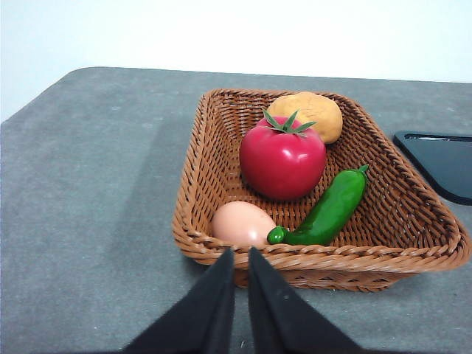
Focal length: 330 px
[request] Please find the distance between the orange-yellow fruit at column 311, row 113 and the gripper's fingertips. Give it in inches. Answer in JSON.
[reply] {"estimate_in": 11.2}
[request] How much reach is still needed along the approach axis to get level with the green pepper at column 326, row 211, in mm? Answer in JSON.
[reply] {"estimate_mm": 146}
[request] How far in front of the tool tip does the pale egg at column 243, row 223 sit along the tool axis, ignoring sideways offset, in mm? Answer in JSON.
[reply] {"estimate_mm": 109}
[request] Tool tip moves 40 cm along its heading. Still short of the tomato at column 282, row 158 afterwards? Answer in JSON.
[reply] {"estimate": false}
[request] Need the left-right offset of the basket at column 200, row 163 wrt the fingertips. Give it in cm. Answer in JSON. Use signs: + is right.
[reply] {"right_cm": -3.6}
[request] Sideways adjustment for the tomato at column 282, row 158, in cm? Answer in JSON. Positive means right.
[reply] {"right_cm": 3.4}
